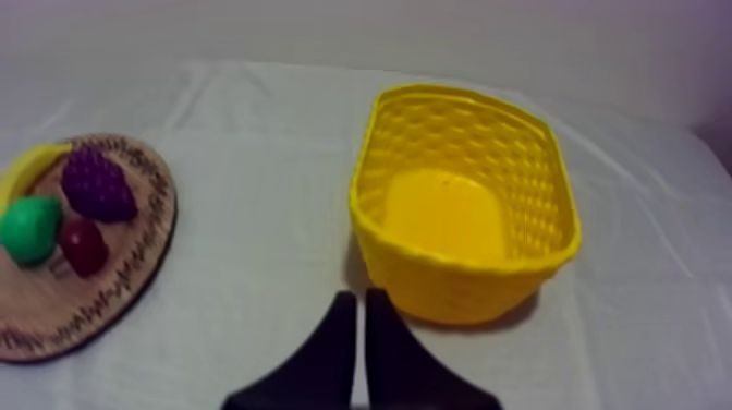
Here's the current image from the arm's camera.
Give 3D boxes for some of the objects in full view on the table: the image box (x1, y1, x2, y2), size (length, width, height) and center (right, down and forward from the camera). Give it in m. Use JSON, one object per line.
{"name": "yellow basket", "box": [350, 85, 581, 324], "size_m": [0.219, 0.178, 0.104], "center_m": [0.081, -0.002, 0.376]}

